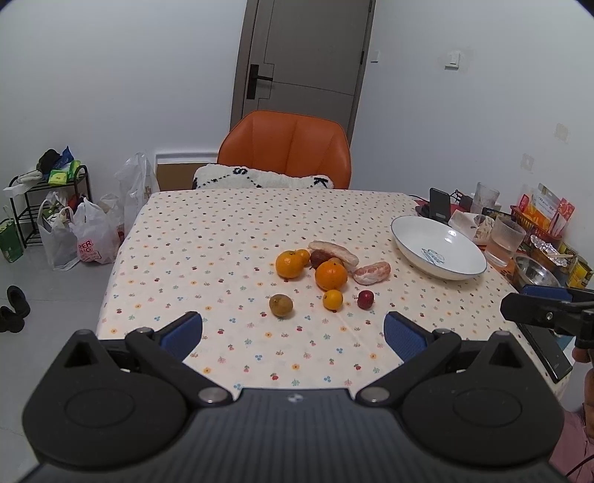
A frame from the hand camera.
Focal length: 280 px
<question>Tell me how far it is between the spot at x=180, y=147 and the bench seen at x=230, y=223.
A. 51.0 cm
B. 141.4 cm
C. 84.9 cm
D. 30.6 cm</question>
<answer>B</answer>
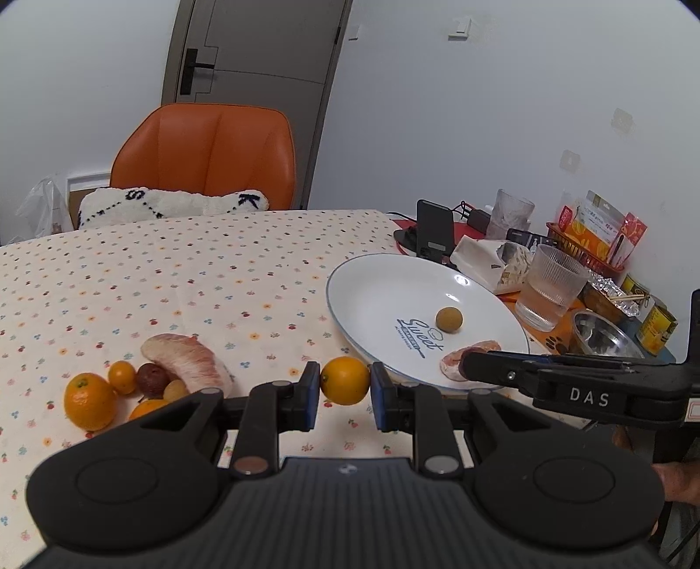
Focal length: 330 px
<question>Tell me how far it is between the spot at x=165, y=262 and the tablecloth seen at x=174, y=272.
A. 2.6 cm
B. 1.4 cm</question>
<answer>A</answer>
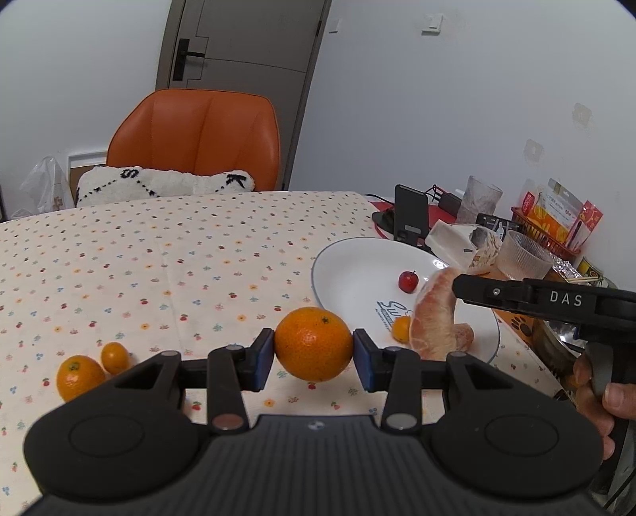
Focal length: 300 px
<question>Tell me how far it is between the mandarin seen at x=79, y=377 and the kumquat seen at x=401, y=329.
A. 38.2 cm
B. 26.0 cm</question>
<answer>B</answer>
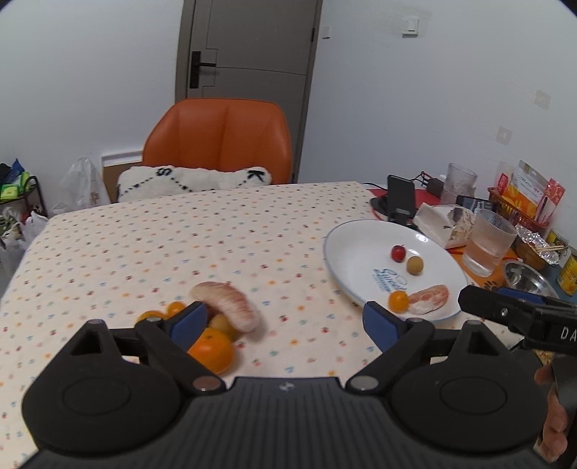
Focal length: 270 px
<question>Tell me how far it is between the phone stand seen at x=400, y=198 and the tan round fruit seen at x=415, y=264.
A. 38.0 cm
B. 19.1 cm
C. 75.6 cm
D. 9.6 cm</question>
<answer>B</answer>
